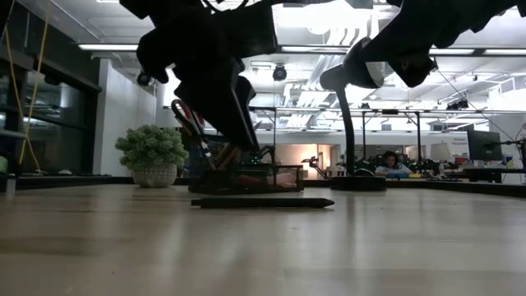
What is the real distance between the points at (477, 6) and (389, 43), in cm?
9.4
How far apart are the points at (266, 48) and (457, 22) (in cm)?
20.4
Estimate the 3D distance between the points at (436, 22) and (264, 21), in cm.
17.6
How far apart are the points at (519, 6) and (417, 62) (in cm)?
13.8
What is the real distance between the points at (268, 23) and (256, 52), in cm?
4.6
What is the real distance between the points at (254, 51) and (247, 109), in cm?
6.4
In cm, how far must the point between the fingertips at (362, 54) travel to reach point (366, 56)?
0.7
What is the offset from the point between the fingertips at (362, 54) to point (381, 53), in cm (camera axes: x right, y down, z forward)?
1.8, 0.1, -0.8
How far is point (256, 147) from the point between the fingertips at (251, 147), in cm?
2.0
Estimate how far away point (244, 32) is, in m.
0.25
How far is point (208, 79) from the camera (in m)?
0.23
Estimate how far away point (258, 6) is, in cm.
25.4
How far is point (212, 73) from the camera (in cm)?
22.5
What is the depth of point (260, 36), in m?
0.26
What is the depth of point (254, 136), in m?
0.29
